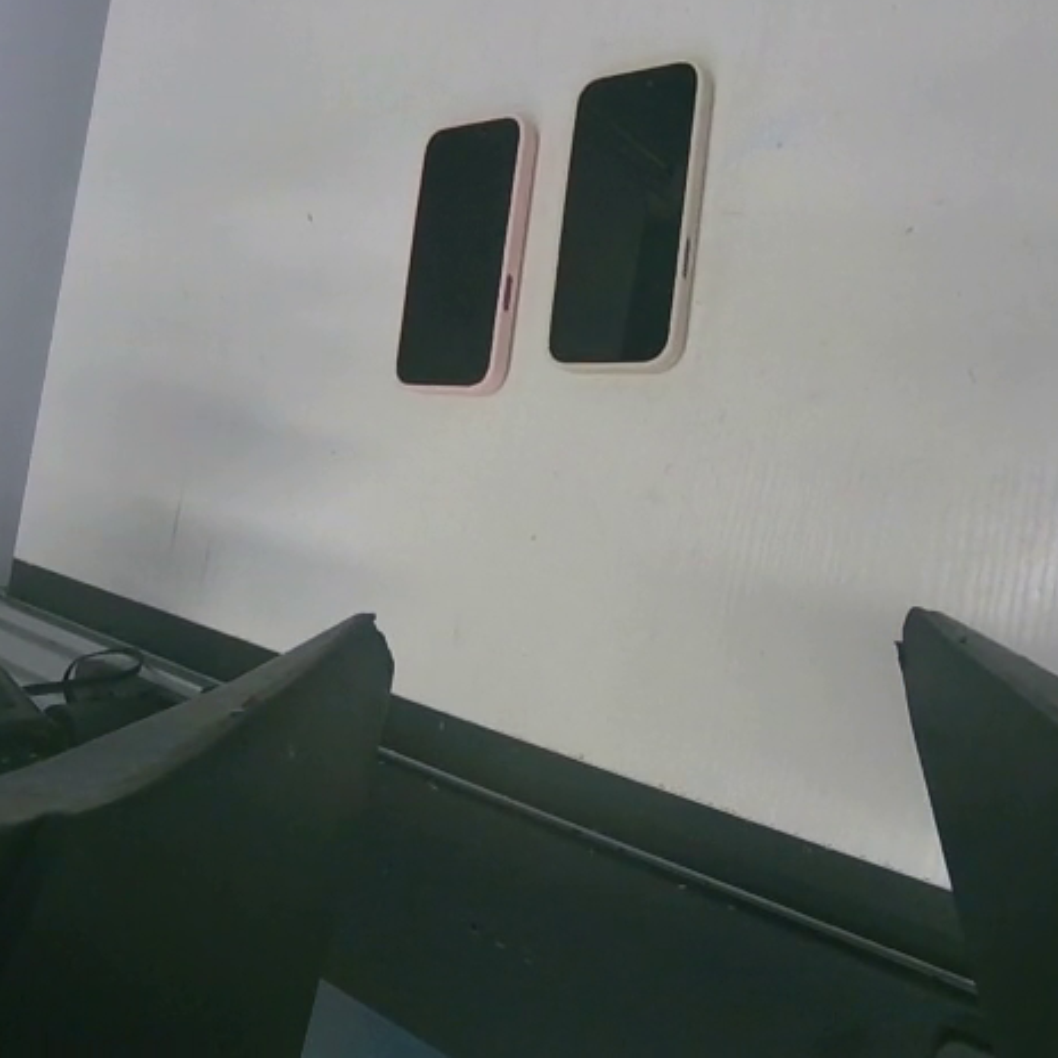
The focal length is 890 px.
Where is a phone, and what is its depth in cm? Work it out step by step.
Pixel: (475, 197)
Edge pixels: (448, 391), (484, 122)
Apparent size = √((484 - 448)² + (391 - 122)²) = 271 px
Physical size ≈ 14.9 cm
Depth = focal length · physical size / apparent size = 890 · 14.9 / 271 = 48.9 cm
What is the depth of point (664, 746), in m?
0.405
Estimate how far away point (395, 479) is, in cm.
50.1
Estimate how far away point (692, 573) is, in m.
0.404
